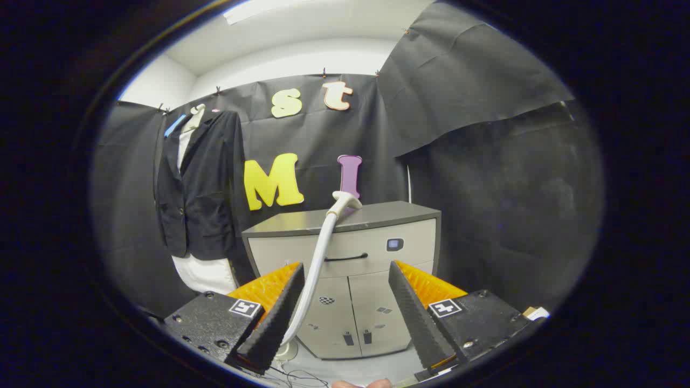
<question>Could you estimate how far the surface at (339, 285) is from the camera?</question>
<answer>16.0 inches</answer>
<question>For the surface at (406, 80) and the surface at (292, 189), which is farther from the camera?</question>
<answer>the surface at (292, 189)</answer>
<question>Can you tell if the surface at (302, 214) is more than 40 inches away from the camera? Write 1 for yes and 0 for no.</question>
<answer>0</answer>
<question>closer to camera: the surface at (308, 113) or the surface at (328, 277)?</question>
<answer>the surface at (328, 277)</answer>
<question>Find the depth of the surface at (273, 133).</question>
<answer>33.6 inches</answer>
